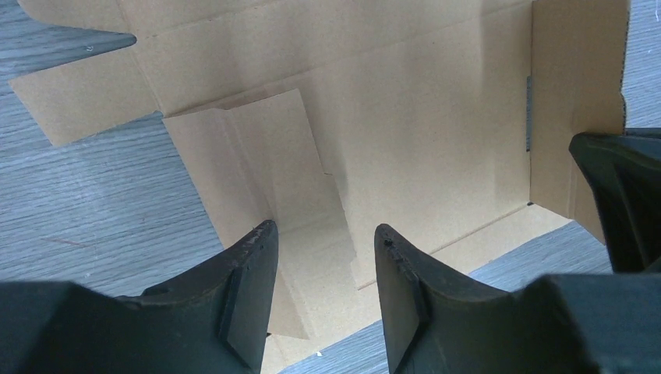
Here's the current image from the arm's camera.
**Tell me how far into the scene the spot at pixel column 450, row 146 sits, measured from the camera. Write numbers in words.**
Twenty centimetres

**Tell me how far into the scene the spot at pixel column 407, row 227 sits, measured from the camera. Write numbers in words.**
Twenty-one centimetres

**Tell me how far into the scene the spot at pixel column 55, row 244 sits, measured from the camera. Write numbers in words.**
Fourteen centimetres

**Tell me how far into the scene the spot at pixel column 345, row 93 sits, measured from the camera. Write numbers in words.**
Sixteen centimetres

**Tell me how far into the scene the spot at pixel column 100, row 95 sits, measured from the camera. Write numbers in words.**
Thirteen centimetres

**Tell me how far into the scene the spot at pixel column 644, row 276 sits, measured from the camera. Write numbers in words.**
Three centimetres

